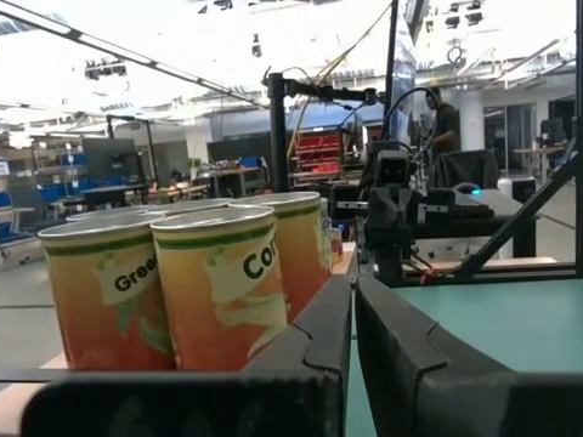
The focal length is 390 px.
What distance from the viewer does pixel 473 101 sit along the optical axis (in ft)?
15.758

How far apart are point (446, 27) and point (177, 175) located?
3.829 metres

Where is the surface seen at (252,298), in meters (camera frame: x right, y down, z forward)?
(-0.019, 0.040, 0.198)

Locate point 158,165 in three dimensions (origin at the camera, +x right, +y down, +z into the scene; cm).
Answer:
(-175.3, -70.1, 534.3)

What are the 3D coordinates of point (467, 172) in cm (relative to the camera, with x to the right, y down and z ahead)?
(151.3, -39.3, 329.3)

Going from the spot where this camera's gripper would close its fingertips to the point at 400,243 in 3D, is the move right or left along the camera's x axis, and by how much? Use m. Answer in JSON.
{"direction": "right", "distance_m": 0.194}

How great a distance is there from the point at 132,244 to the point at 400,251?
0.622 m

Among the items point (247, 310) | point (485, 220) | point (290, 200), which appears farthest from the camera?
point (485, 220)

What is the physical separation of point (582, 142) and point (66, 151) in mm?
5833

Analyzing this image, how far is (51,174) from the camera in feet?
17.427

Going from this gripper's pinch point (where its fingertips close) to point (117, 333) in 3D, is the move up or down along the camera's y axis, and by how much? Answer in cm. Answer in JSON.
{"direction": "down", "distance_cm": 4.1}

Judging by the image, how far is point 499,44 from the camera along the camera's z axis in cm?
458.9

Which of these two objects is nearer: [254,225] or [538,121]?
[254,225]

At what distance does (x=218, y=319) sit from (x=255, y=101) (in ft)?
17.050

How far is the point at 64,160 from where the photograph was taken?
5.327m

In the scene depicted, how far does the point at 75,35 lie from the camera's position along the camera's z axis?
3.469 m

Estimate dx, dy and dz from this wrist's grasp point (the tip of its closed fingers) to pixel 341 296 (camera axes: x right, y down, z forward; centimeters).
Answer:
(-0.6, -0.2, -2.0)

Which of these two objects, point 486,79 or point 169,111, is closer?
point 486,79

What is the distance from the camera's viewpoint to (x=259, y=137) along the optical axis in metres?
5.246

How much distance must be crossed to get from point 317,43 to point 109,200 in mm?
2916

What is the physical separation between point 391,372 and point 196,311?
0.474ft

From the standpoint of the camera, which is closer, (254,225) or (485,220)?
(254,225)

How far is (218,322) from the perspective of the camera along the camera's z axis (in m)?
0.196

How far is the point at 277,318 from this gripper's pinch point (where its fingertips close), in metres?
0.111

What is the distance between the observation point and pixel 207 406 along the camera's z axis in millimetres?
36

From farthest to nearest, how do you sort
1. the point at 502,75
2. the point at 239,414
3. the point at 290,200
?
the point at 502,75 > the point at 290,200 > the point at 239,414

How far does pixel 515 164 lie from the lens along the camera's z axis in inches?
195.16
